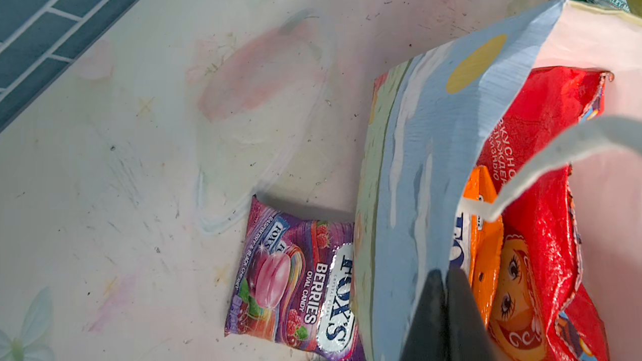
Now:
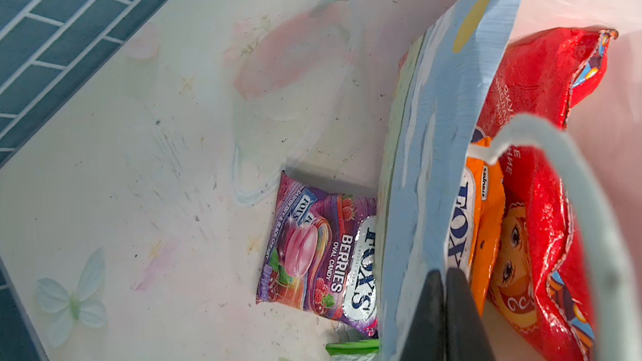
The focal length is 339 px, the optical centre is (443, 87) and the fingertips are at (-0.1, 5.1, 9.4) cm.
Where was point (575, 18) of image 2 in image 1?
[570, 60]
